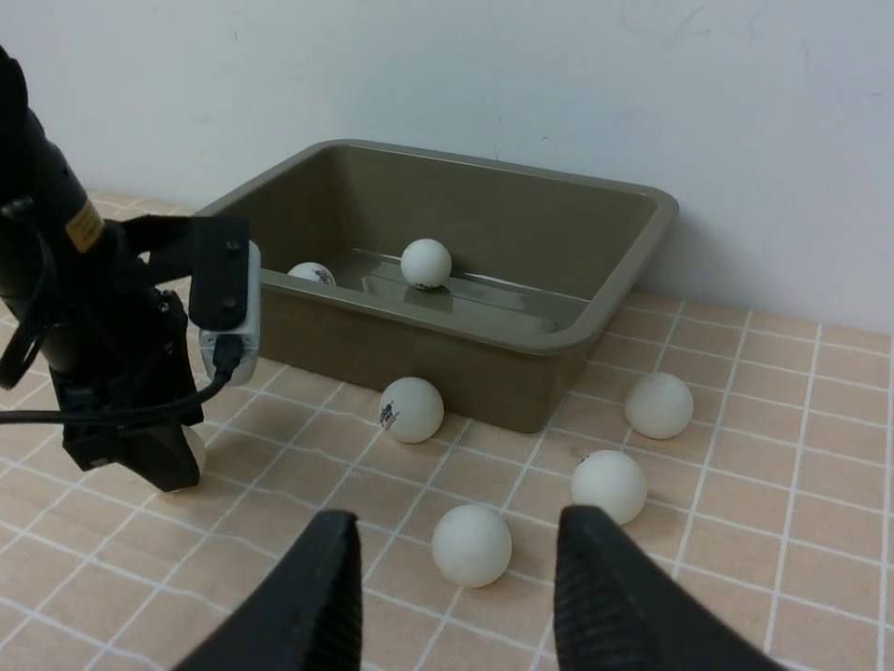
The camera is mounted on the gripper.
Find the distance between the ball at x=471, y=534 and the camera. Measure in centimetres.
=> 41.5 cm
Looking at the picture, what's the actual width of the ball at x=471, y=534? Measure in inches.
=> 1.6 in
